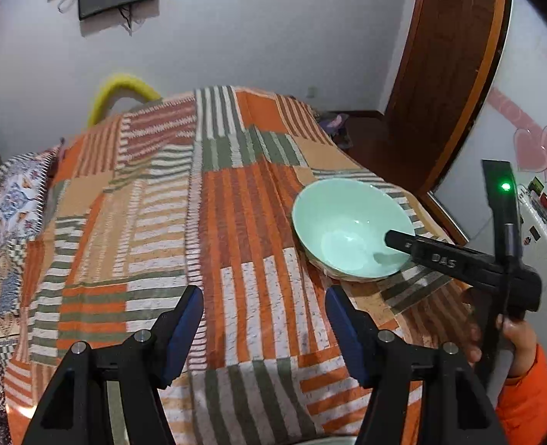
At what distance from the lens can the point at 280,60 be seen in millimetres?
1262

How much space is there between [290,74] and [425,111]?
45.78 inches

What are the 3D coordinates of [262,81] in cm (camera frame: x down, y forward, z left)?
(-91.5, 133.3, 6.6)

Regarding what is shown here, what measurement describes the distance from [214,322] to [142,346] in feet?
0.539

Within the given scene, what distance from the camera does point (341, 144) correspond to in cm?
147.6

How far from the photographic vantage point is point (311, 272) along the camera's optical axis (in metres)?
0.261

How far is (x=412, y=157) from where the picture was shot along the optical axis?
1709 millimetres

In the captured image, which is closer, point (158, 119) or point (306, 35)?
point (158, 119)

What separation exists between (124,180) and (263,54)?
1.273 m

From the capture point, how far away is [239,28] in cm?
98.8

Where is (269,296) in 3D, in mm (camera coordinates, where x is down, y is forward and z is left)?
(73, 224, 4)

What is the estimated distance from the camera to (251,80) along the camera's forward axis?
129.5 centimetres

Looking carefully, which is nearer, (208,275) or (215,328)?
(215,328)

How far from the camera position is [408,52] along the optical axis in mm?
1378

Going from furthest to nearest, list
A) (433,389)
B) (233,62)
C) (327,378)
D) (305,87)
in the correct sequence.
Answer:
(305,87), (233,62), (327,378), (433,389)

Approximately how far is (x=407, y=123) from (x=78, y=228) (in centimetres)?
226.6

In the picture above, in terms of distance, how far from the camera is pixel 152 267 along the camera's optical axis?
0.255 metres
